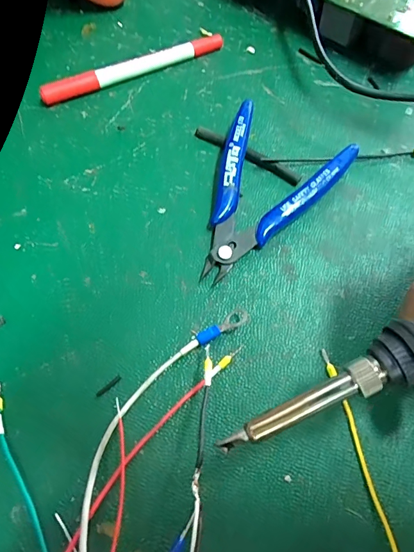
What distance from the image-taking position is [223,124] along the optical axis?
0.276 metres

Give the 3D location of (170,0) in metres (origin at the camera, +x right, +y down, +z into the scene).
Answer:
(-0.030, -0.230, 0.344)

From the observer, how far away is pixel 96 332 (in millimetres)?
205

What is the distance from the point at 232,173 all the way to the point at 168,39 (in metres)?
0.155

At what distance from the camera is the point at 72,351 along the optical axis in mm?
200

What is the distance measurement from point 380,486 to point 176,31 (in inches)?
13.15

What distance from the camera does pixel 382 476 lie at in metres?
0.178

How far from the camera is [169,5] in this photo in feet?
1.112

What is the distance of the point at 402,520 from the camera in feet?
0.557

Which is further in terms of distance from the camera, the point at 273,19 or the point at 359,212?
the point at 273,19

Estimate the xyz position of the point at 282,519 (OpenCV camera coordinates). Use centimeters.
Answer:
(3.1, 10.1, 17.0)

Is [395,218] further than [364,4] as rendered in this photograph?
No

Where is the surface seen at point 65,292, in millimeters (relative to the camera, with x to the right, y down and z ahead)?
(-74, 9, 215)

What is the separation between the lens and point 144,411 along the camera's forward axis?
0.187m

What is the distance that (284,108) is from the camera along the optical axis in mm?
285

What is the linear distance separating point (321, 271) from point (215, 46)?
0.198m

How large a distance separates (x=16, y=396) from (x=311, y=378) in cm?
13.8

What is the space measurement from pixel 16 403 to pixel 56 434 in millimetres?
25

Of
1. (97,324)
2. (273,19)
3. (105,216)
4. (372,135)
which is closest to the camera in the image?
(97,324)

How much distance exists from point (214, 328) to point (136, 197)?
0.321ft

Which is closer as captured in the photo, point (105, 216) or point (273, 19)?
point (105, 216)

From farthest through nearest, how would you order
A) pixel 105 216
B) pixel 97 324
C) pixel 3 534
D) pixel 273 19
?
pixel 273 19
pixel 105 216
pixel 97 324
pixel 3 534

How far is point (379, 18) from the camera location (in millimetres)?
277
